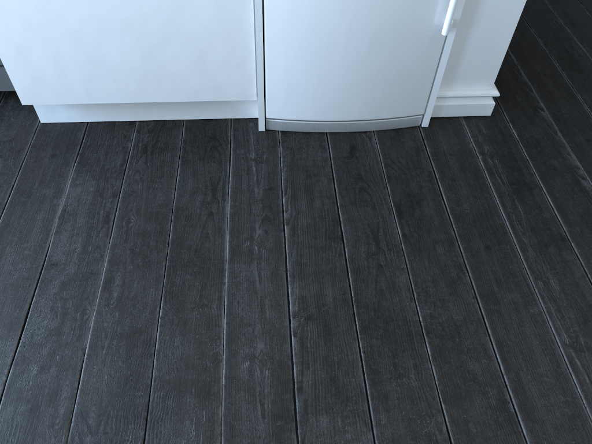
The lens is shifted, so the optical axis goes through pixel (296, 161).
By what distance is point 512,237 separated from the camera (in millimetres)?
1561

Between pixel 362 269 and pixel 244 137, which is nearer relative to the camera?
pixel 362 269

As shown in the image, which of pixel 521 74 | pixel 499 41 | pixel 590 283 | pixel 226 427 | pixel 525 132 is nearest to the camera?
pixel 226 427

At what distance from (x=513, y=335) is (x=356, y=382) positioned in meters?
0.44

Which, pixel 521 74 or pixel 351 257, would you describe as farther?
pixel 521 74

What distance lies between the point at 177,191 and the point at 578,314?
4.01 ft

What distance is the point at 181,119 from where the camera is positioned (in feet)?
6.17

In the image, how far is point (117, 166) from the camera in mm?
1710

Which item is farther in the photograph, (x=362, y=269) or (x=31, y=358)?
(x=362, y=269)

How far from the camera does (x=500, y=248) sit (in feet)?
5.02

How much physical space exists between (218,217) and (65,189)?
512 millimetres

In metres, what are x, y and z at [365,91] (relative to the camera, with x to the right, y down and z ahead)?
(0.23, -0.23, 1.72)

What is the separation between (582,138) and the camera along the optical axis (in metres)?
1.88

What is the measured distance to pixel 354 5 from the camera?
1.48 metres

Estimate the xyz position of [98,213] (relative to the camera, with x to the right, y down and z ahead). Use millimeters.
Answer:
(-610, 162, 1574)

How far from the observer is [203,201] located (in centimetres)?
162

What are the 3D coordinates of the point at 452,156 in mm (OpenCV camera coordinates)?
(549, -15, 1788)

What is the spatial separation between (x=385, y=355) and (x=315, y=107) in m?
0.84

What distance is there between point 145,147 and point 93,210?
0.98 feet

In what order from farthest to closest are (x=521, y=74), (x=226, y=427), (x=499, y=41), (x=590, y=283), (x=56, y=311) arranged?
(x=521, y=74) > (x=499, y=41) > (x=590, y=283) > (x=56, y=311) > (x=226, y=427)

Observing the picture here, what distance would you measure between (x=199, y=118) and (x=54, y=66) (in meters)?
0.51

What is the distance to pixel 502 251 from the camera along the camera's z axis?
59.9 inches

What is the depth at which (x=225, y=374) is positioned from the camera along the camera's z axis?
1250 mm
